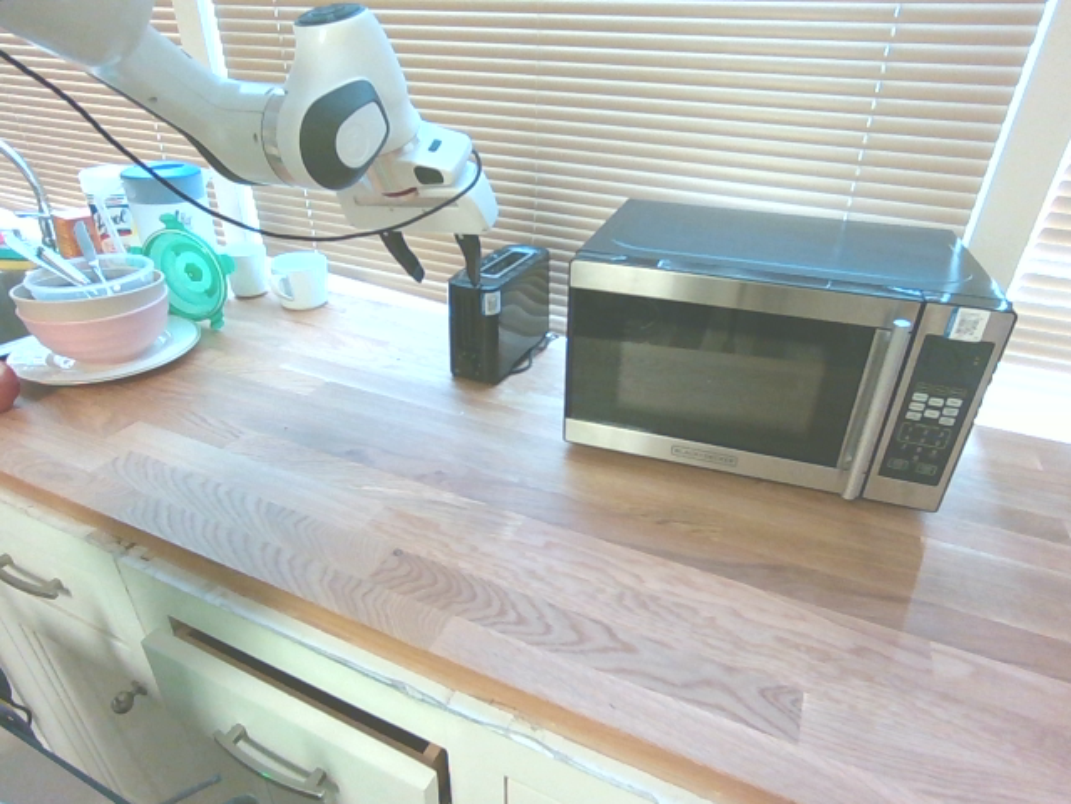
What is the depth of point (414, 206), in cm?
76.3
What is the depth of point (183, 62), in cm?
57.6
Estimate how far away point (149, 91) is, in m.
0.55
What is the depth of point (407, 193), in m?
0.74
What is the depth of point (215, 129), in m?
0.62
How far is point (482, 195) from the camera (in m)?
0.73
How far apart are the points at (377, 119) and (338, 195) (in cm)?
18.7
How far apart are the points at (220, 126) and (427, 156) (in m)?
0.20
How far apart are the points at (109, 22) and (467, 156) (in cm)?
34.9
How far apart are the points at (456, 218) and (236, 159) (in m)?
0.23
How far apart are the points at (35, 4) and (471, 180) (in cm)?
39.5
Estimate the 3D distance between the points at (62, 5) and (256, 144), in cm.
21.0
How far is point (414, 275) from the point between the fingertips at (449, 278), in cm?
4.7
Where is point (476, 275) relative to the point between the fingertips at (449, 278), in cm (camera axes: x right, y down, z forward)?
3.9, 0.3, -3.8
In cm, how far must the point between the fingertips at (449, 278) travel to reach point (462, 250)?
7.7
